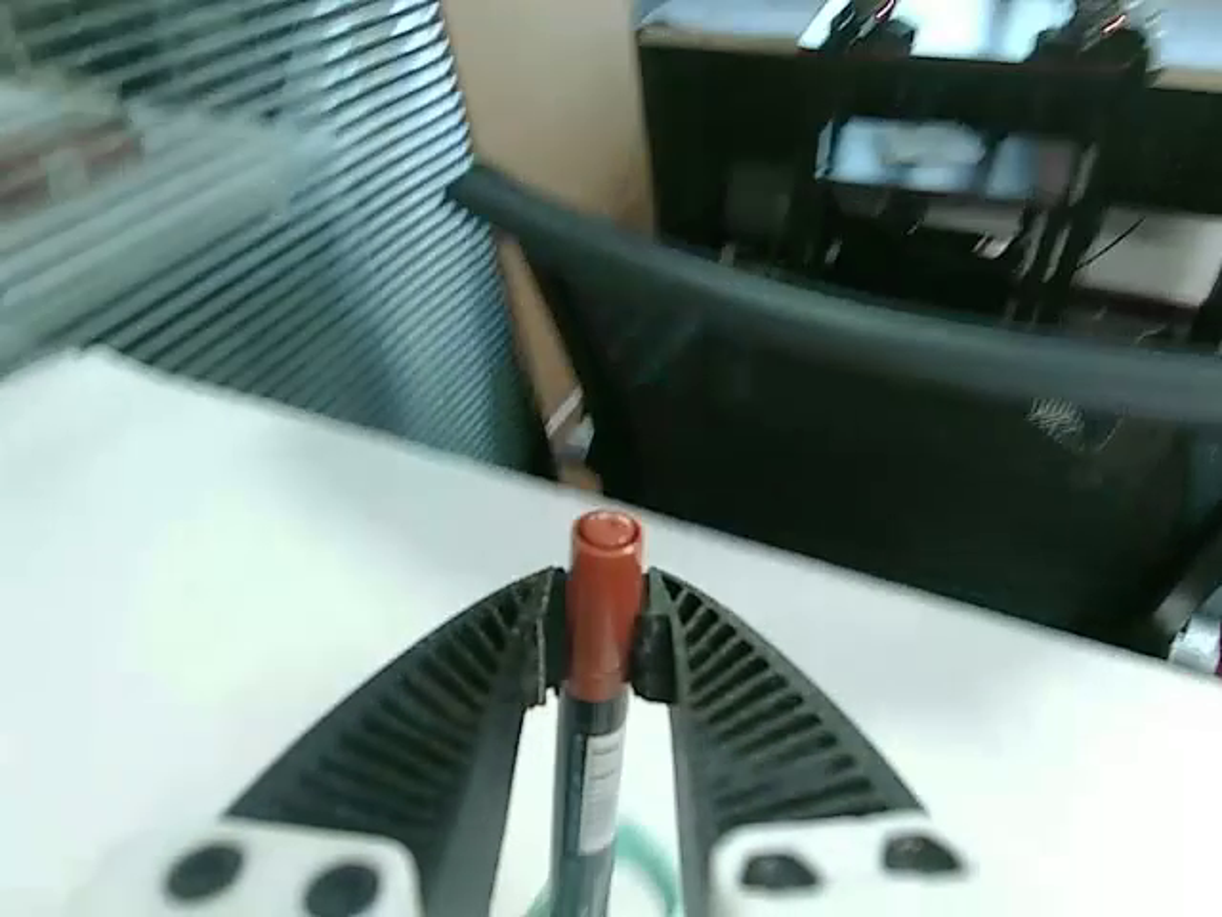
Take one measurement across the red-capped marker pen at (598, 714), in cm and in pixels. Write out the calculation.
Actual span: about 1.0 cm
Opposite edges: (561, 712), (625, 716)
Apparent span = sqrt((625 - 561)^2 + (716 - 712)^2) = 64 px
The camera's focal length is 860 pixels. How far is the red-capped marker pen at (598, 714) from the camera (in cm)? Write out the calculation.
Distance from the camera = focal length * actual span / apparent span = 860 * 1.0 / 64 = 13.4 cm
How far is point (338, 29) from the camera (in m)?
0.905
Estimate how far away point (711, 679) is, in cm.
10.3
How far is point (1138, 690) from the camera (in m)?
0.424
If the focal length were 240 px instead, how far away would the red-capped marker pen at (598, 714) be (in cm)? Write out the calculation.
Distance from the camera = focal length * actual span / apparent span = 240 * 1.0 / 64 = 3.8 cm
